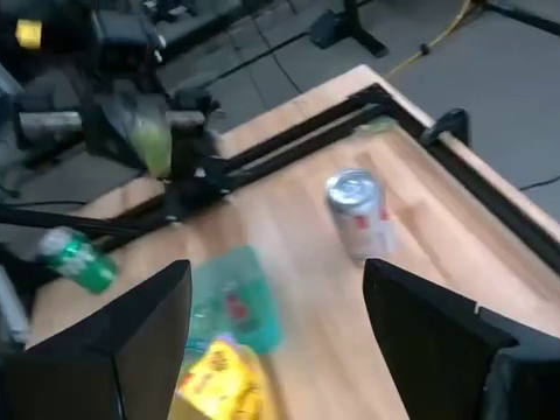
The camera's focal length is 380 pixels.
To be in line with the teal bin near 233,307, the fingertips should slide 0.03m to the left.
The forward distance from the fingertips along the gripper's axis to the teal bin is 0.35m.
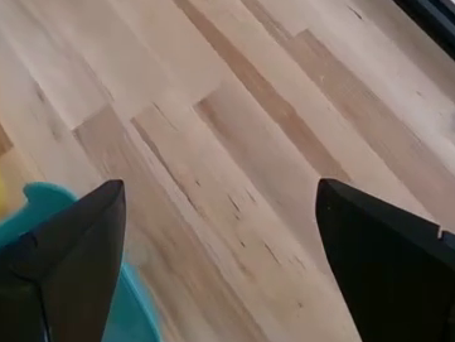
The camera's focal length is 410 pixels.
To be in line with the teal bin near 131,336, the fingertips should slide 0.05m to the left.
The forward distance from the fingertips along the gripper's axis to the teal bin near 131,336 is 0.12m.
